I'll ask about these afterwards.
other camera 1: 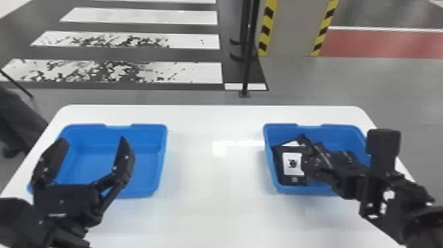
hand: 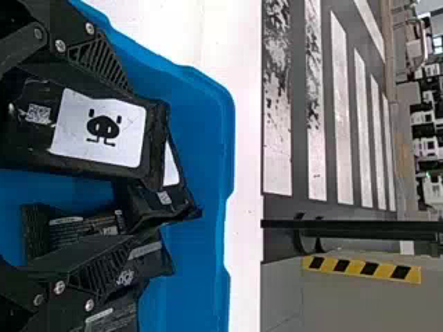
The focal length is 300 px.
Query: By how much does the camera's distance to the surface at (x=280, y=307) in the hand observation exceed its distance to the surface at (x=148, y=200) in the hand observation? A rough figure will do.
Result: Roughly 168 centimetres
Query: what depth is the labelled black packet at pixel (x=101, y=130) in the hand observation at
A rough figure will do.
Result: Roughly 25 centimetres
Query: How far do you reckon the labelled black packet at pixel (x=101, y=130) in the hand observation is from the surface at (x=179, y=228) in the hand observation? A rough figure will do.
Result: Roughly 14 centimetres
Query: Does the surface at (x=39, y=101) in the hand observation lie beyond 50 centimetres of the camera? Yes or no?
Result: No
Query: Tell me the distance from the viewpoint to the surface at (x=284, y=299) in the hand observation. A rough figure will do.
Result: Roughly 202 centimetres
